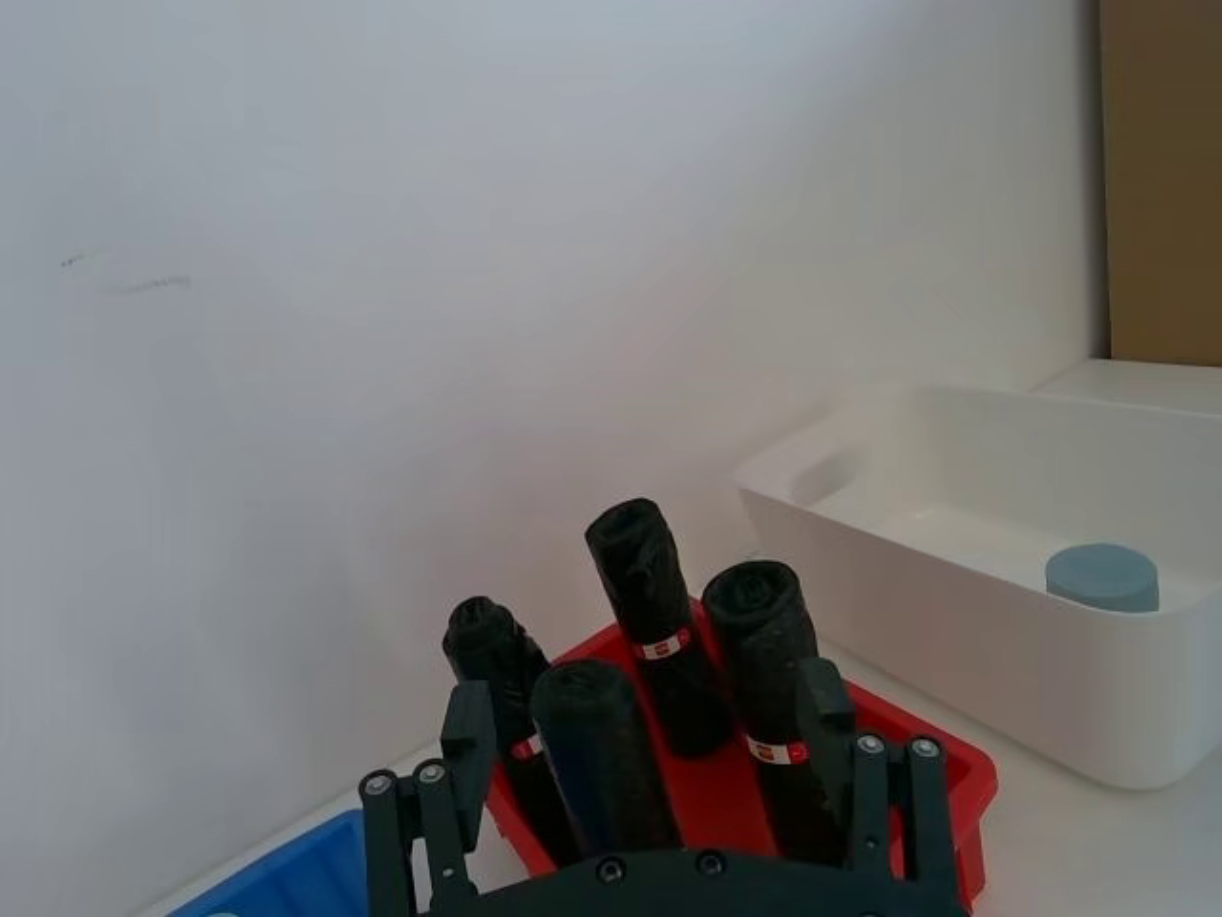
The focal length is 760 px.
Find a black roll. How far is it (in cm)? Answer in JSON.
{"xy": [631, 539], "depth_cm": 39.4}
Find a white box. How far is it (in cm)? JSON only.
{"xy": [919, 511], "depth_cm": 61.8}
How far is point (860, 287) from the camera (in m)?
0.662
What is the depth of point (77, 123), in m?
0.389
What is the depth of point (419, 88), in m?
0.465
